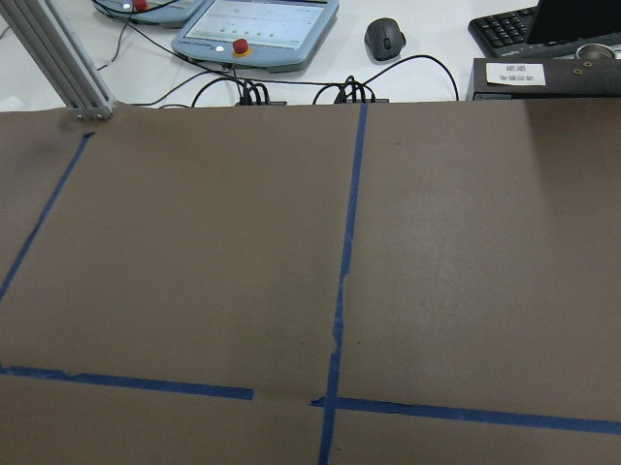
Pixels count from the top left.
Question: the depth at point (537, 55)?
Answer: 0.750m

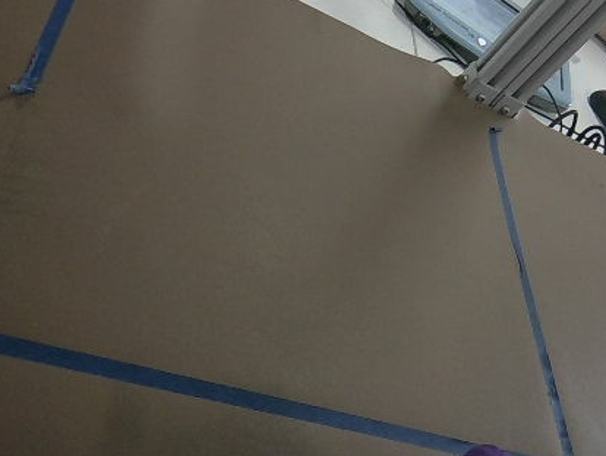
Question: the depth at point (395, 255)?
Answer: 0.499m

